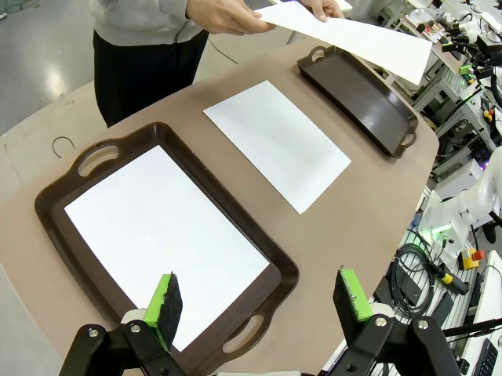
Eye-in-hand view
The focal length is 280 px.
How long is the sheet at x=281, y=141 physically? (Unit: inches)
Approximately 11.4 in.
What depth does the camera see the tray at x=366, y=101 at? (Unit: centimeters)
Depth: 79.1 cm.
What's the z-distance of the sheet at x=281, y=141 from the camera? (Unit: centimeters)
Maybe 61.2 cm.
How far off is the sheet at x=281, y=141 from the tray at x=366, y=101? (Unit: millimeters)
Close to 379 mm.
